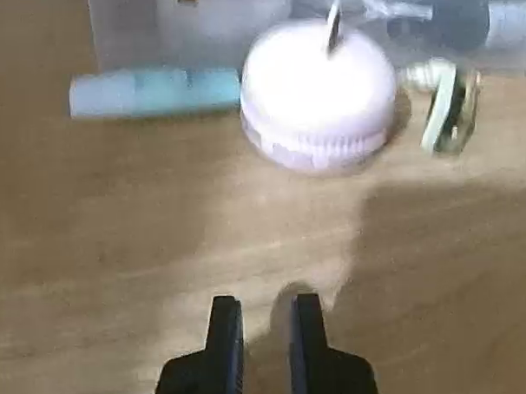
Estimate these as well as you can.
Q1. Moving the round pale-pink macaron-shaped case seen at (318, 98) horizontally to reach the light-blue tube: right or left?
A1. left

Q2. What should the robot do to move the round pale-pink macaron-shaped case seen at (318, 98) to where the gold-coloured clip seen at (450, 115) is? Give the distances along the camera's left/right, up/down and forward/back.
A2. 5.8 cm to the right, 0.2 cm down, 2.7 cm forward

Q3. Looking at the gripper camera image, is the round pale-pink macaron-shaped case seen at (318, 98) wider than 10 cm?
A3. no

